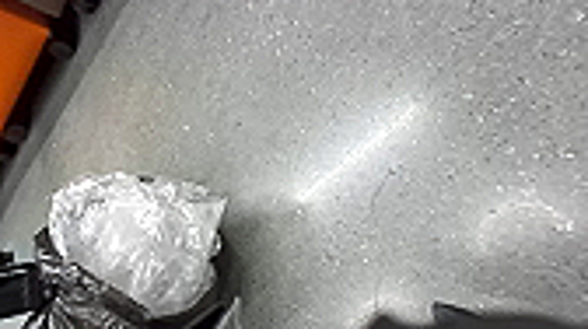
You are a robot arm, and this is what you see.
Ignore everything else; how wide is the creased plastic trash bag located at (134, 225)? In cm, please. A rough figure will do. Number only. 11
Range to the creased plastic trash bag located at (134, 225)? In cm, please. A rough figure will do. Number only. 32
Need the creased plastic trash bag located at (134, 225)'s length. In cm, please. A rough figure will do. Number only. 16
